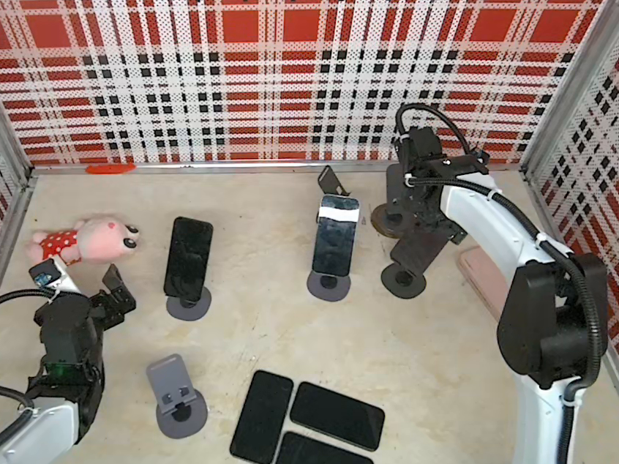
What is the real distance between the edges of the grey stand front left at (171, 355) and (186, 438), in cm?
14.8
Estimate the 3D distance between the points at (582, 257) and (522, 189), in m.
0.703
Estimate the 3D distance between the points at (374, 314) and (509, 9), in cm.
61.5
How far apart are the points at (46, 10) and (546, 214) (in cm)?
112.1
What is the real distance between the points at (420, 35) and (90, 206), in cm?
76.8
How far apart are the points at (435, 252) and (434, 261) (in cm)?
2.2
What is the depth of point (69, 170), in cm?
127.0
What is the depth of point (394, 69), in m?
1.095
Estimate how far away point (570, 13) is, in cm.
98.2
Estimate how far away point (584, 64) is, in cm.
103.0
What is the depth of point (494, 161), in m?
1.261
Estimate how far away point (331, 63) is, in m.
1.084
